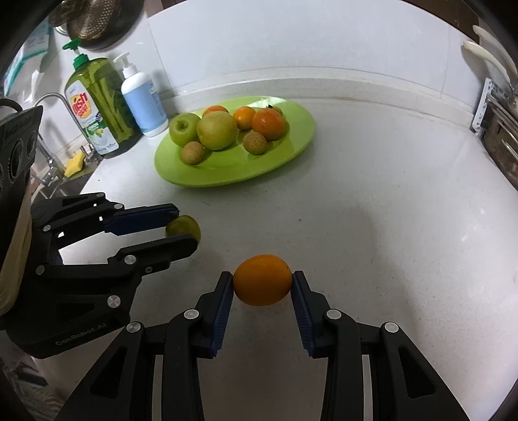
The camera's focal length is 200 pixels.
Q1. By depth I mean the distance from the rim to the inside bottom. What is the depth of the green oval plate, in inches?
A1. 0.6

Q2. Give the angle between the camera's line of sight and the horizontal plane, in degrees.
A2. 52

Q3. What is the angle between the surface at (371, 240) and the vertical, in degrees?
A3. 90

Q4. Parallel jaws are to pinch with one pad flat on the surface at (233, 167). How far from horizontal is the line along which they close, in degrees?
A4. 72

